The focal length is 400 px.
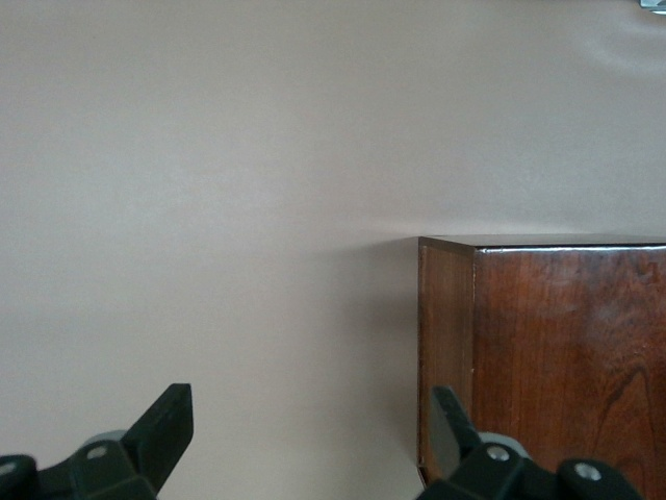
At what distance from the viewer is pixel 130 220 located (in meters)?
0.55

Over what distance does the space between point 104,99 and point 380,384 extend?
21.66 inches

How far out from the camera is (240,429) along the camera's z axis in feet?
1.91

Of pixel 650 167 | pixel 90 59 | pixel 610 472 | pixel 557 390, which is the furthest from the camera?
pixel 650 167

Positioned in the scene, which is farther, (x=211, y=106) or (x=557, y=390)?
(x=211, y=106)

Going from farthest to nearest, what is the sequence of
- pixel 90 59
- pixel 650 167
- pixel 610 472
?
pixel 650 167
pixel 90 59
pixel 610 472

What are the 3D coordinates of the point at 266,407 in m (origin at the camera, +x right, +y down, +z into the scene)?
(-0.100, 0.222, 0.582)

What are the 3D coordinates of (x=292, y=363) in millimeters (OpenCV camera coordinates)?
(-62, 156, 578)

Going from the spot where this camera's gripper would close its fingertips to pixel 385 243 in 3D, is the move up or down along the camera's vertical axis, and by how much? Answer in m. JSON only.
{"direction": "up", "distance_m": 0.078}

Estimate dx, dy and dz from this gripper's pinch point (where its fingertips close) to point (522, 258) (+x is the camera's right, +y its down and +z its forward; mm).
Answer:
(178, -58, 197)

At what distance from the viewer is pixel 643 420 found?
37.7 centimetres

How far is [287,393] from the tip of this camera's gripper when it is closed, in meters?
0.44

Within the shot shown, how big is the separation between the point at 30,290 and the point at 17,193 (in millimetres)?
134

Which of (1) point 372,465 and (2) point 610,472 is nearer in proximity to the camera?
(2) point 610,472

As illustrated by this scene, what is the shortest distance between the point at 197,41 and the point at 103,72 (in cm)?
13.3

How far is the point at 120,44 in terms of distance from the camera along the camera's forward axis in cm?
53.4

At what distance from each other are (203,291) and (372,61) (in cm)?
39.3

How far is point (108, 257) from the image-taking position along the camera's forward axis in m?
0.56

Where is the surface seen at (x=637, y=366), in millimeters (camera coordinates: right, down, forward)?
(281, 104, 373)

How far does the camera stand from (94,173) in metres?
0.55

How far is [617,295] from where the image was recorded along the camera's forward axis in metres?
0.37

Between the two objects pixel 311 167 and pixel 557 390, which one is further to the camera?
pixel 311 167

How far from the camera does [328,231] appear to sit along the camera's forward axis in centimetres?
56.5

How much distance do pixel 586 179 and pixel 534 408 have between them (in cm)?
36.4

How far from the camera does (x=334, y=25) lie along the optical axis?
1.777 ft

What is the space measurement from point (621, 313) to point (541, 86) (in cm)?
34.6

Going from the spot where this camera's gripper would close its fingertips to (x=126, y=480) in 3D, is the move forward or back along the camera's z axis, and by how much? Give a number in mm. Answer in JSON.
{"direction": "back", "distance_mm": 74}
